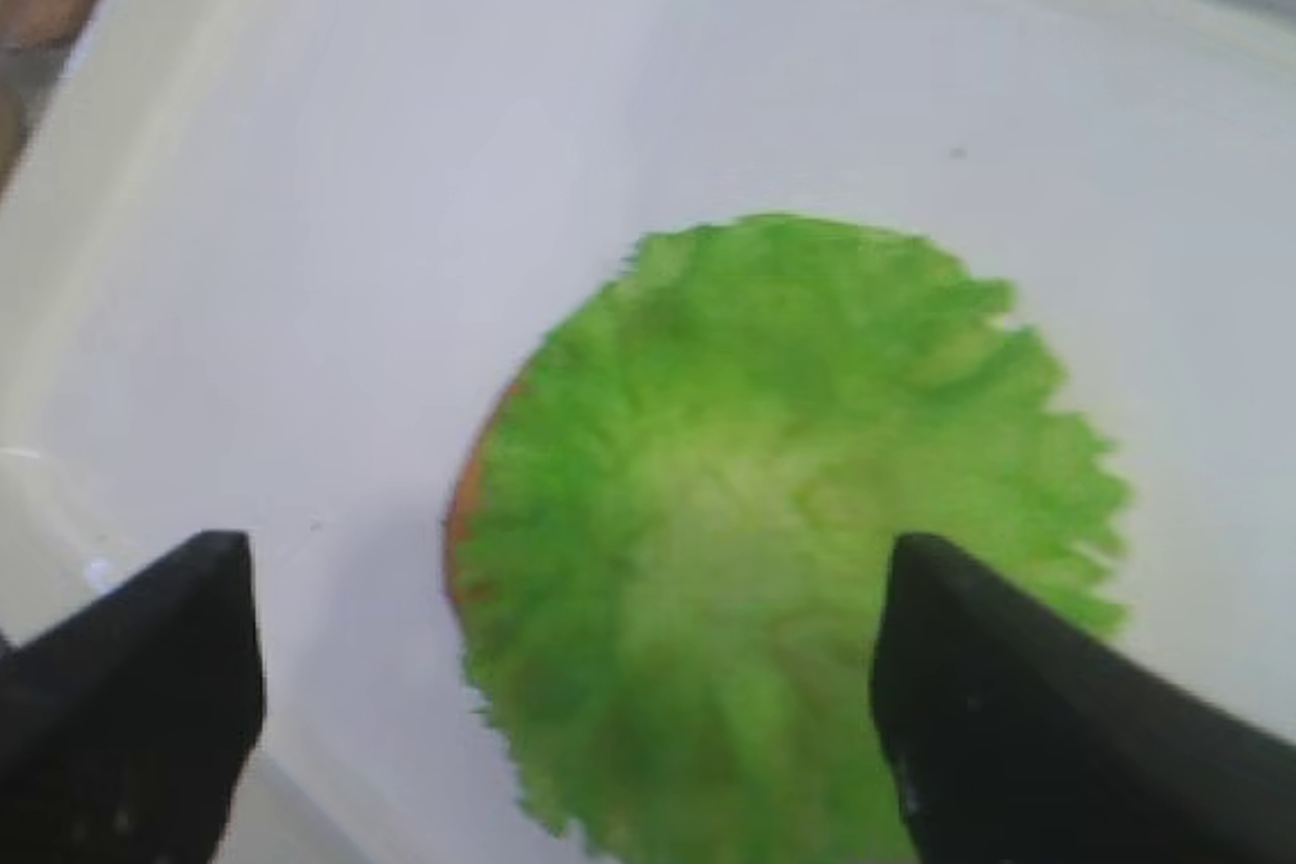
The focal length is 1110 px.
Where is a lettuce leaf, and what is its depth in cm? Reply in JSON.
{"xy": [786, 550], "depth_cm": 18.9}
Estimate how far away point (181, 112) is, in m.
0.308
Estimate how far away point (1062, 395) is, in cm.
19.0
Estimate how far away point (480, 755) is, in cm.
23.4
